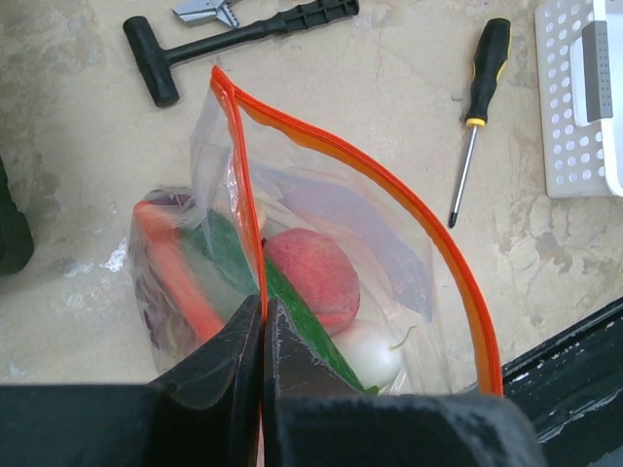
Tell me the distance between the point at (244,379) and the point at (252,348).
a: 33 millimeters
b: 16 millimeters
b
Please tell me the depth of the point at (244,379) as seen from the camera.
a: 81 millimeters
b: 141 millimeters
a
Can you tell if the point at (121,354) is more than 170 millimeters away from the camera?
a: Yes
b: No
a
In terms of distance from the camera, by what margin does the point at (82,34) exceed the point at (192,391)?
a: 148 millimeters
b: 274 millimeters
b
Of the point at (478,23) and the point at (252,348), is the latter farther from the camera?
a: Yes
b: No
b
Estimate depth: the point at (87,199).
a: 695 millimeters
b: 339 millimeters
b
Report the point-to-point distance between the point at (192,391) and the point at (121,354).
a: 74 millimeters
b: 316 millimeters
c: 153 millimeters
b
